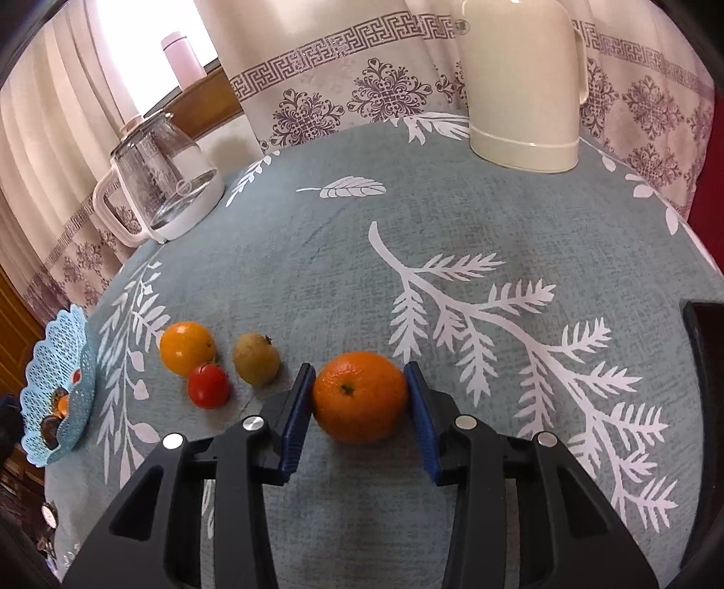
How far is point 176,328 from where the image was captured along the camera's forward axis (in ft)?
0.505

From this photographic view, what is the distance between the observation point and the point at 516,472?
61 millimetres

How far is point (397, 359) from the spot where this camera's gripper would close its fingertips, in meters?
0.019

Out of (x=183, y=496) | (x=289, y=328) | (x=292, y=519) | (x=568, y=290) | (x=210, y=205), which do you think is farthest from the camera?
(x=210, y=205)

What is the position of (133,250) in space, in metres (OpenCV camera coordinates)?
(-0.655, -0.140, 0.603)

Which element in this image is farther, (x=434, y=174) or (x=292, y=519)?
(x=434, y=174)

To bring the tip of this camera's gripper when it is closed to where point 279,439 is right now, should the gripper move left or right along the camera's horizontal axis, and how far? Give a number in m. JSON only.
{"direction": "left", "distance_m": 0.025}

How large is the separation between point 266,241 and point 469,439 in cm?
22.1

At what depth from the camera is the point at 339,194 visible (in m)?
0.247

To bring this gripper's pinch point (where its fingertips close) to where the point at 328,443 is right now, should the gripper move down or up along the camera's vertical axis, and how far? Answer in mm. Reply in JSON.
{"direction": "down", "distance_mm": 29}

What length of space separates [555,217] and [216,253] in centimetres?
30.4

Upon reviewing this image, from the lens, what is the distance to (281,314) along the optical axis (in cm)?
17.5

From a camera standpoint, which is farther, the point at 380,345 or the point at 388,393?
the point at 380,345

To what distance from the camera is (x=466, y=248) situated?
16.0 cm

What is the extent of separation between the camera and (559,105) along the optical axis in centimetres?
14.8

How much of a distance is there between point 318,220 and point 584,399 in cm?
22.4

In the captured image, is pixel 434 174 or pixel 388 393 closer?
pixel 388 393

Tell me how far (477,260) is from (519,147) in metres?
0.142

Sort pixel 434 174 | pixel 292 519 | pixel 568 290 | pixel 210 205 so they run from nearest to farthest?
pixel 292 519, pixel 568 290, pixel 434 174, pixel 210 205

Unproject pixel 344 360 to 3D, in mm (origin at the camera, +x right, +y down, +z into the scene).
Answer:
(-6, 24, 108)

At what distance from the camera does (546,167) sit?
0.192 metres

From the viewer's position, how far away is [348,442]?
0.103 meters

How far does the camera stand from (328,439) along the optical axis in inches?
4.56

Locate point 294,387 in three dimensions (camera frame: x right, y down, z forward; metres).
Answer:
(-0.025, 0.033, 0.100)

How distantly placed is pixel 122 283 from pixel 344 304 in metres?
0.395

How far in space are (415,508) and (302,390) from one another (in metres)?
0.066

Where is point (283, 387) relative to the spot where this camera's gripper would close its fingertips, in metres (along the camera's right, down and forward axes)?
(-0.042, 0.011, 0.011)
